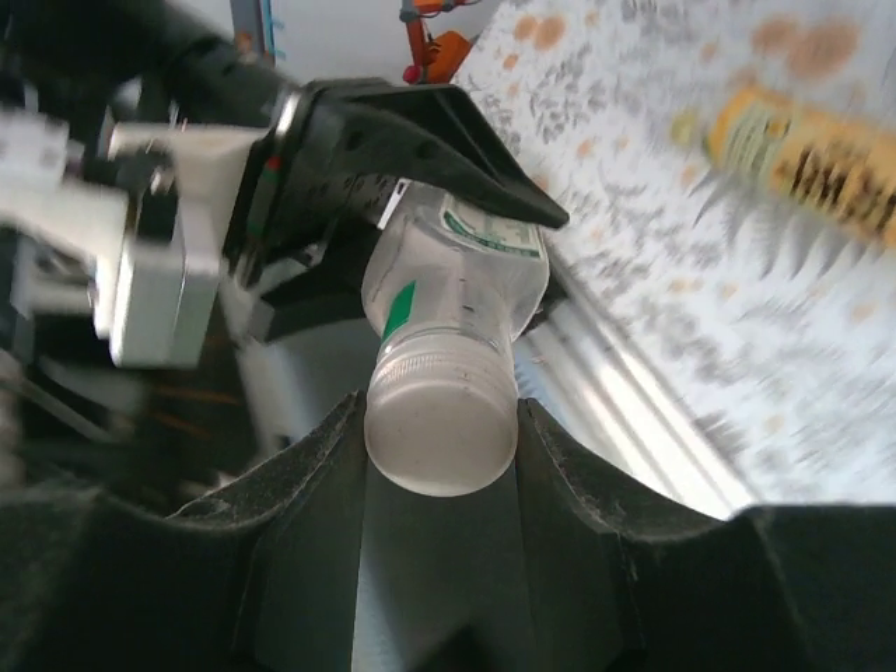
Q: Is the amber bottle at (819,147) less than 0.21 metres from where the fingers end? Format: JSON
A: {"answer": false}
